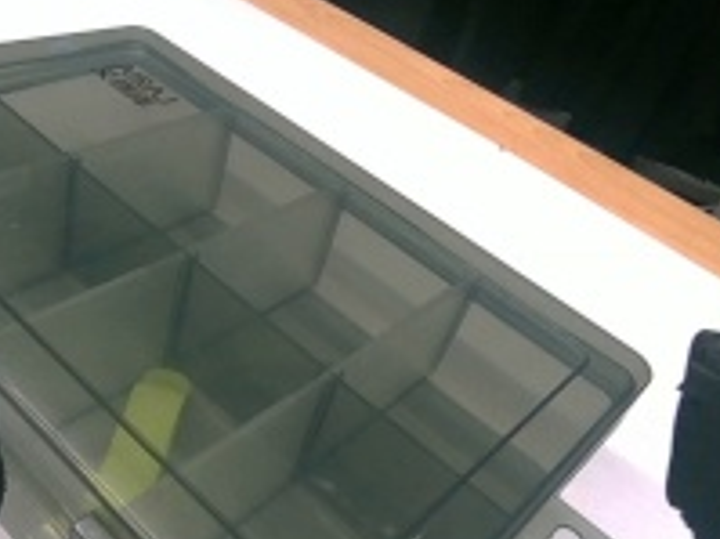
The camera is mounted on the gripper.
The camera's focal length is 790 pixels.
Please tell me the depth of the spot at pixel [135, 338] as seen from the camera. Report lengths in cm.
19.2 cm

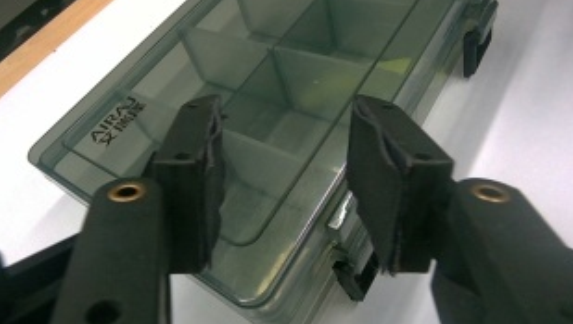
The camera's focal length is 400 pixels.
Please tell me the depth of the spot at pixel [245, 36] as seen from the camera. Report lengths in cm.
25.3 cm

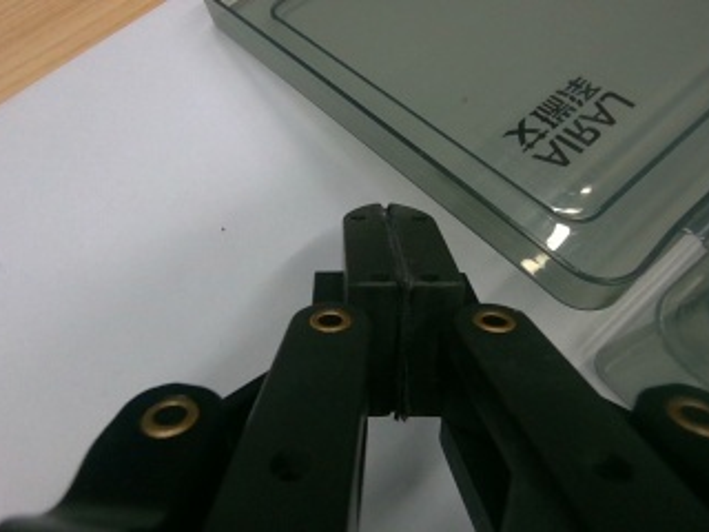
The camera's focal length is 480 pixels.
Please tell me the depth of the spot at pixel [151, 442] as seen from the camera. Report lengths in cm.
5.8 cm

